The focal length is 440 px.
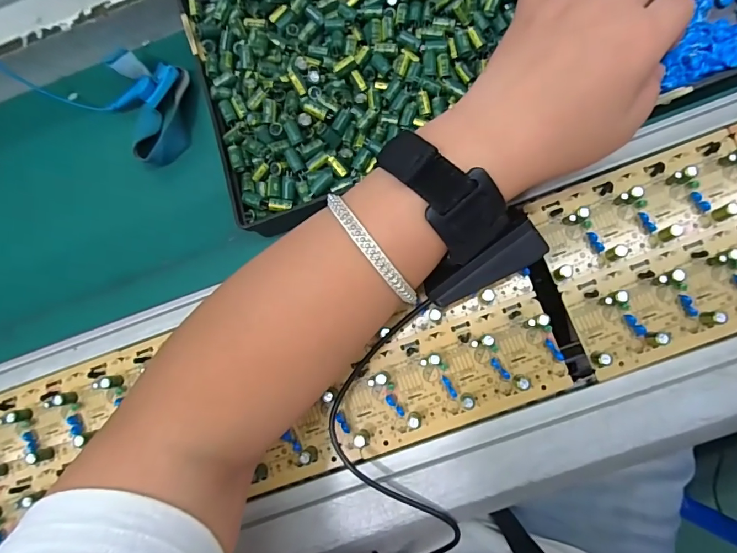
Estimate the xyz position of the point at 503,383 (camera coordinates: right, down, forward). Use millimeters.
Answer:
(86, 67, 273)

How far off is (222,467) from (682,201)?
1.004 ft

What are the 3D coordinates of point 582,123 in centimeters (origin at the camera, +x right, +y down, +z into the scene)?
(10.1, -7.2, 20.1)

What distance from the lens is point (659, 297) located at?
0.265 metres

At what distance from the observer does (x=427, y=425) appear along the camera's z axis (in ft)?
0.905

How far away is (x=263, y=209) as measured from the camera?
266mm

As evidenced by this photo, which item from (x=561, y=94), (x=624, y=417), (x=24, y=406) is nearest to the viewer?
(x=561, y=94)

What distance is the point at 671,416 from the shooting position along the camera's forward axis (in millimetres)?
243

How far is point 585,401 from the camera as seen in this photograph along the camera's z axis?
0.854ft

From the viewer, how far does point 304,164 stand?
270 mm

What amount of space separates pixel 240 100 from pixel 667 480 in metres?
0.474

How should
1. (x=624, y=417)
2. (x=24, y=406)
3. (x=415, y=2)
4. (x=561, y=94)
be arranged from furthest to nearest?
1. (x=24, y=406)
2. (x=415, y=2)
3. (x=624, y=417)
4. (x=561, y=94)

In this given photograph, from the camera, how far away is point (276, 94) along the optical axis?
0.274 metres

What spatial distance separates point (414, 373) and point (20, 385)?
27.8 centimetres

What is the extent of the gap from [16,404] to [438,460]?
29.9cm

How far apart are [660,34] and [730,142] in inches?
4.71

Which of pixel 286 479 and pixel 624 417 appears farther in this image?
pixel 286 479

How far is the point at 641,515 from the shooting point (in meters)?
0.377

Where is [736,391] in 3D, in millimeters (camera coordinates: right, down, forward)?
(209, 65, 239)

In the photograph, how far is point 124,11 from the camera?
11.57 inches

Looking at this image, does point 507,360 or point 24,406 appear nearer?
point 507,360

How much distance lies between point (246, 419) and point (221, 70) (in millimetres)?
212
